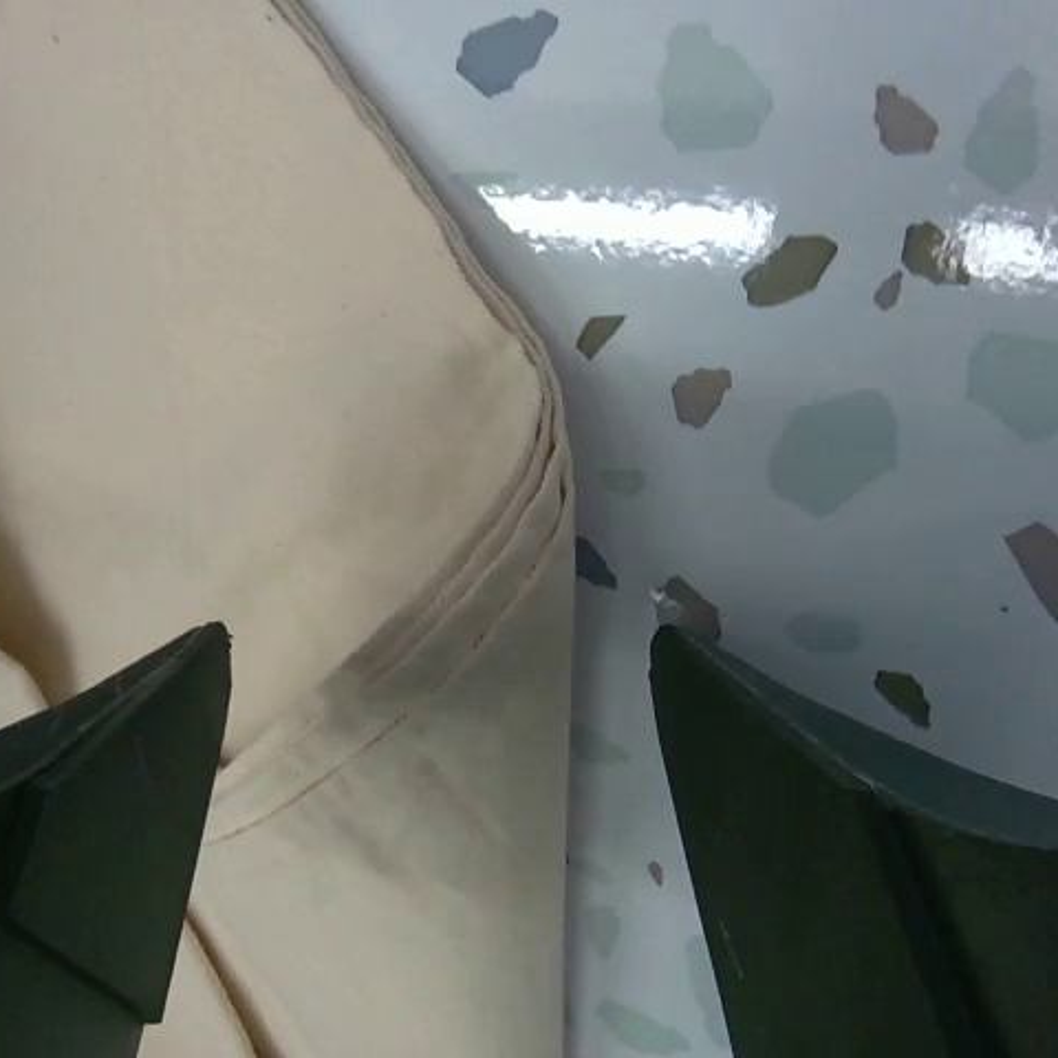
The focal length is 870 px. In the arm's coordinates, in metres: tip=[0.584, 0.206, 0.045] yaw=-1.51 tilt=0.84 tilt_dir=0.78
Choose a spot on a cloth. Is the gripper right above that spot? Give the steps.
Cloth: at (173, 364)
Where the gripper would land: (445, 644)
Offset right in the picture ≈ -0.100 m
Offset up in the picture ≈ 0.041 m
Picture right, in the arm's axes = (cos(yaw), sin(yaw)) = (cos(-1.51), sin(-1.51)) = (0.061, -0.998)
Picture up, in the arm's axes = (-sin(yaw), cos(yaw)) = (0.998, 0.061)
Move = offset right · picture right + offset up · picture up = -0.100 · (0.061, -0.998) + 0.041 · (0.998, 0.061) = (0.035, 0.102) m
Target = tip + move = (0.584, 0.206) + (0.035, 0.102) = (0.619, 0.308) m
Distance to move = √(0.035² + 0.102²) = 0.108 m
Lined up (within 0.02 m)? 0.108 ≥ 0.02, so no
